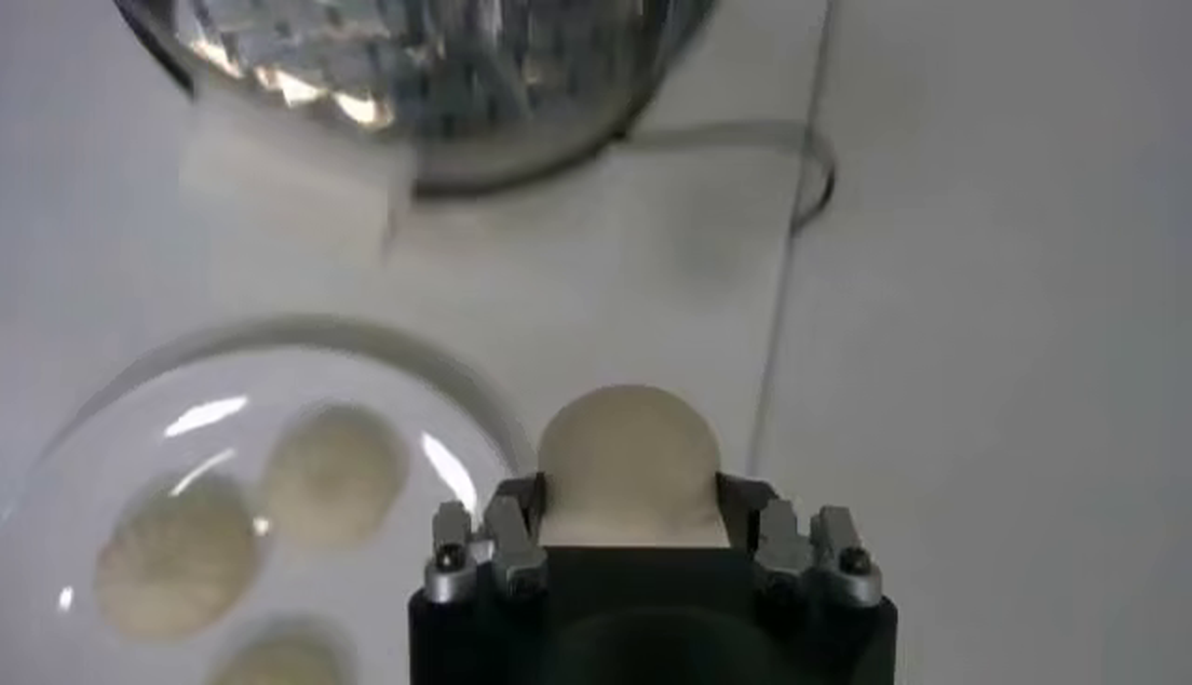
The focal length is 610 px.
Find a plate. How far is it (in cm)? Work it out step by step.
Position in the image: (192, 417)
Endpoints: (261, 326), (261, 633)
Span in the image = 633 - 326 = 307 px
True span ≈ 21.8 cm
Depth = focal length * true span / span in the image = 610 * 21.8 / 307 = 43.3 cm
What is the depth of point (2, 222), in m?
0.40
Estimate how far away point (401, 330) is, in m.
0.47
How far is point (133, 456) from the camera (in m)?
0.41
